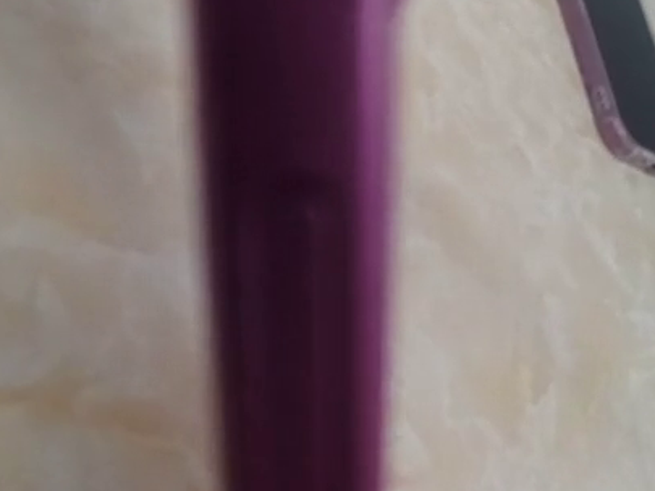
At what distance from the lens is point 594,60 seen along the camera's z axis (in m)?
0.335

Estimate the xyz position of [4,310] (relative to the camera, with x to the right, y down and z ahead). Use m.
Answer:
(-0.056, 0.011, 0.137)

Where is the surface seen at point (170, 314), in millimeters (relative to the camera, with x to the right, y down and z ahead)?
(-31, 14, 161)

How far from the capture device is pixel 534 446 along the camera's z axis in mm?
224

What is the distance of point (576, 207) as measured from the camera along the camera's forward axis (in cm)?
29.1

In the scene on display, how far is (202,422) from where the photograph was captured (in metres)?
0.156

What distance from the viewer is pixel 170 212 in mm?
170

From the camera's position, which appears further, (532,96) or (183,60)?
(532,96)

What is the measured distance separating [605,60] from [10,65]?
261 millimetres

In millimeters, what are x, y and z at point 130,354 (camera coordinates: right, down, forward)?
(-37, 20, 151)

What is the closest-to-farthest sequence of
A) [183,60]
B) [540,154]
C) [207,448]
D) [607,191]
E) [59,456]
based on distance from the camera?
[59,456]
[207,448]
[183,60]
[540,154]
[607,191]

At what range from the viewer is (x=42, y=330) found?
0.463ft

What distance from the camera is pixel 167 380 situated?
15.4 cm

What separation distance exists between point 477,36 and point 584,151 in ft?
0.211

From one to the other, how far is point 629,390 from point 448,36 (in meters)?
0.135

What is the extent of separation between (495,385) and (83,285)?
0.120 metres

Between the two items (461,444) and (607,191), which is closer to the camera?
(461,444)

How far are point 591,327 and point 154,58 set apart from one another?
0.168 m

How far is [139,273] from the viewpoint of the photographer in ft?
0.523

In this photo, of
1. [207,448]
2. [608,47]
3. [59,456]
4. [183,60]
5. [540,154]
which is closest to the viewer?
[59,456]

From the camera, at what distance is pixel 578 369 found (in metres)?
0.252

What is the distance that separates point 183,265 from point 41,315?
3.4 centimetres

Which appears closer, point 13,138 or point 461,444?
point 13,138
